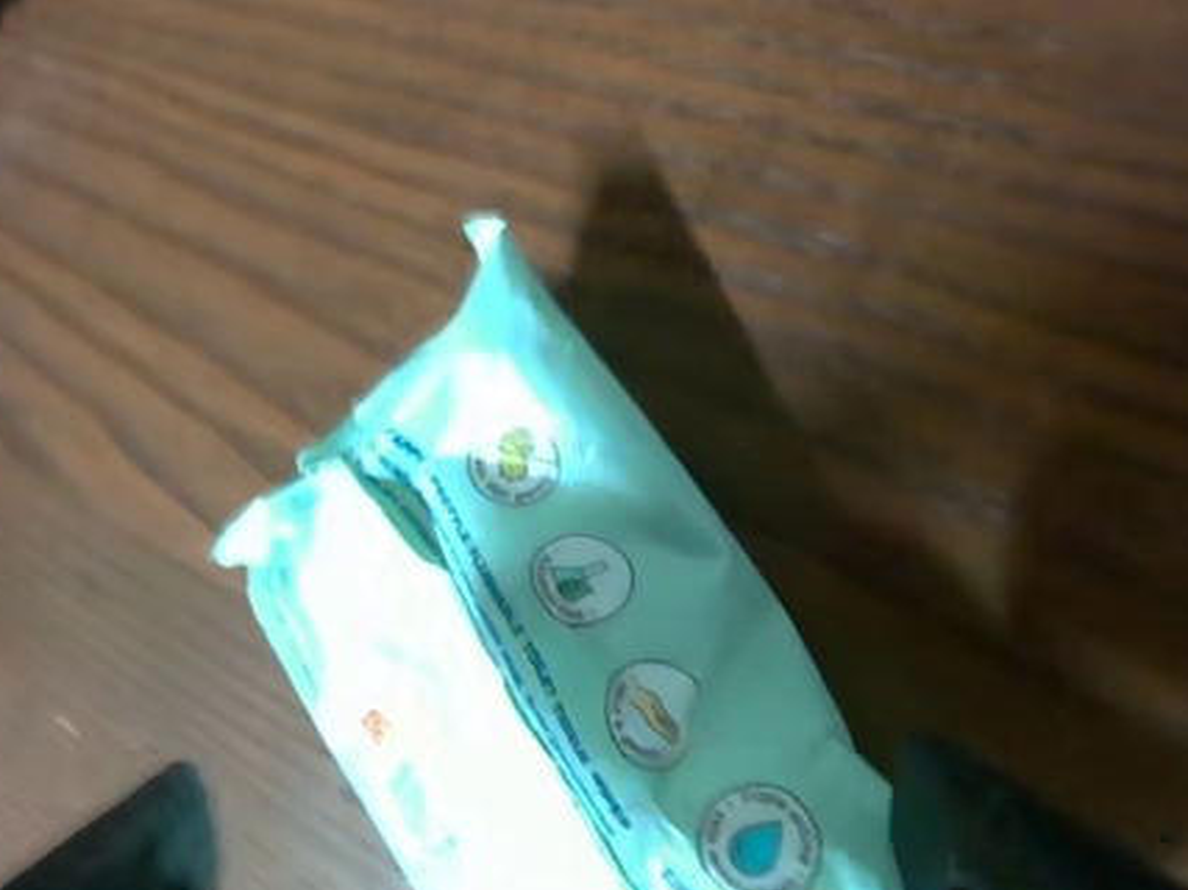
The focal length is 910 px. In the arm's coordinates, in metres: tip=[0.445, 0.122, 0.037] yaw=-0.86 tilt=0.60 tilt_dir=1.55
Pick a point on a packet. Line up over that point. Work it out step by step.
Packet: pixel (563, 663)
Where the gripper would land: (582, 783)
Error right in the image ≈ -0.004 m
Error up in the image ≈ 0.012 m
Image right, in the arm's axes = (cos(yaw), sin(yaw)) = (cos(-0.86), sin(-0.86)) = (0.652, -0.758)
Image up, in the arm's axes = (-sin(yaw), cos(yaw)) = (0.758, 0.652)
Move = error right × image right + error up × image up = -0.004 × (0.652, -0.758) + 0.012 × (0.758, 0.652) = (0.006, 0.011) m
New position = tip + move = (0.445, 0.122) + (0.006, 0.011) = (0.451, 0.133) m
Distance to move = √(0.006² + 0.011²) = 0.013 m
Lined up already (within 0.02 m)? 0.013 < 0.02, so yes
